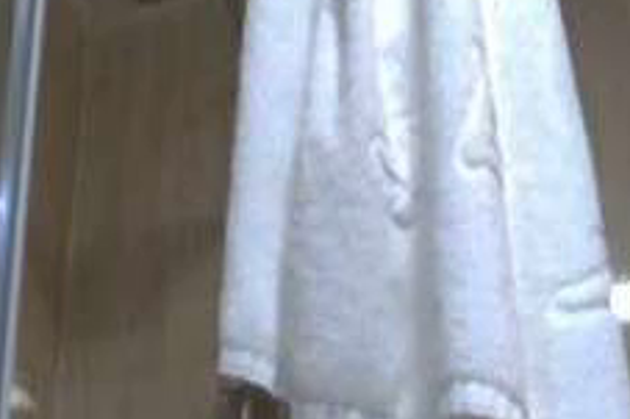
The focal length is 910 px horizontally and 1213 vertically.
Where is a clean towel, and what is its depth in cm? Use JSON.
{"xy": [417, 281], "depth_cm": 60.4}
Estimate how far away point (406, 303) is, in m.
0.603
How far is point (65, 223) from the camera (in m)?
1.749
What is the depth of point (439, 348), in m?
0.543
